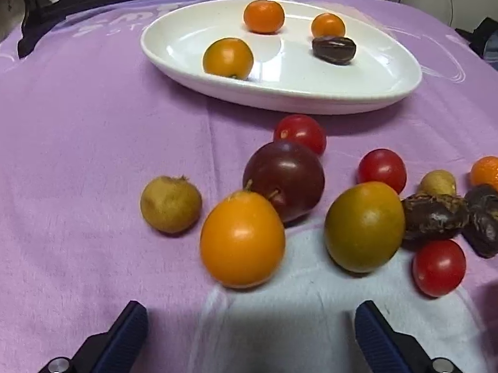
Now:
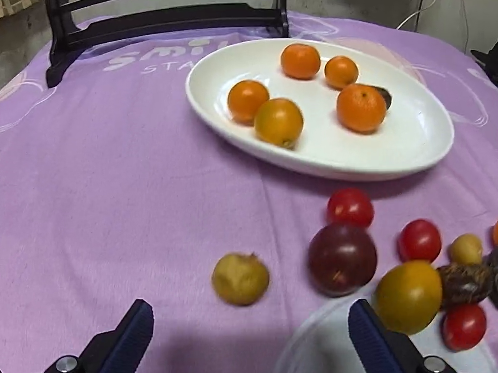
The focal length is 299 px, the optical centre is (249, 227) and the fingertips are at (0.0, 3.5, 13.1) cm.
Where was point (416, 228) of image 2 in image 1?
[375, 157]
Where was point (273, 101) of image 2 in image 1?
[223, 40]
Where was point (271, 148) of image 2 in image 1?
[216, 78]
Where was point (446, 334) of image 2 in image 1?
[416, 275]
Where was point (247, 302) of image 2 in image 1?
[177, 231]
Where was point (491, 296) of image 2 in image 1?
[468, 234]
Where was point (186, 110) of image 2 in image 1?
[143, 62]
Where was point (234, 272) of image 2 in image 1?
[159, 192]
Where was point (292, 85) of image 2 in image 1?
[254, 38]
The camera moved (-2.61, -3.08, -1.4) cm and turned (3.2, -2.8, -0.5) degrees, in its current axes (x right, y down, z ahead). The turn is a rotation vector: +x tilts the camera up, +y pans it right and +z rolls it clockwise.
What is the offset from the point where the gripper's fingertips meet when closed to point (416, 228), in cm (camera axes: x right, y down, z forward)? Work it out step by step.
Same point in image 1: (375, 157)
Lens distortion: too large to triangulate
Depth by eye ≈ 16.3 cm
Right of the camera ≈ 10.2 cm
Down from the camera ≈ 0.1 cm
From the fingertips = (right, down, depth) - fingertips = (10.2, 0.1, 16.3) - (0.0, 3.5, 13.1) = (10.2, -3.4, 3.2) cm
Between the fingers? no
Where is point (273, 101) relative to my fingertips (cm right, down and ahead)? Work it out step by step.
Same point in image 1: (223, 40)
Lens distortion: too large to triangulate
Depth by eye ≈ 20.3 cm
Right of the camera ≈ 1.7 cm
Down from the camera ≈ -9.1 cm
From the fingertips = (right, down, depth) - fingertips = (1.7, -9.1, 20.3) - (0.0, 3.5, 13.1) = (1.7, -12.6, 7.2) cm
Between the fingers? no
